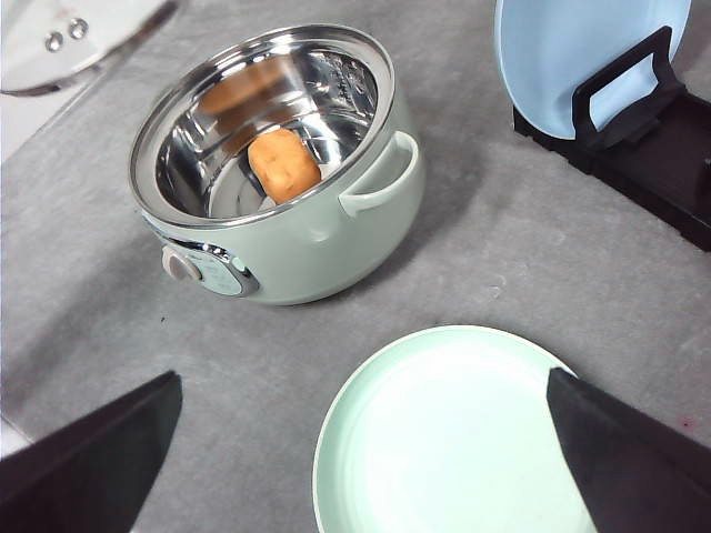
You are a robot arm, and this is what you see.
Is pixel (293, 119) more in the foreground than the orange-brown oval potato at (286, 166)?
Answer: no
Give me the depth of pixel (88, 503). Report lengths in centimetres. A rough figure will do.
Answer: 8cm
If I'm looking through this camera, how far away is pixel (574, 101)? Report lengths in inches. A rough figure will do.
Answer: 17in
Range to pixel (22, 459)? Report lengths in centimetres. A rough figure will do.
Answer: 7cm
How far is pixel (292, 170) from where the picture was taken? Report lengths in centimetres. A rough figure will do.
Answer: 43cm
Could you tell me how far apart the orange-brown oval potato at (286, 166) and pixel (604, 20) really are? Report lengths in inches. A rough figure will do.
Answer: 12in
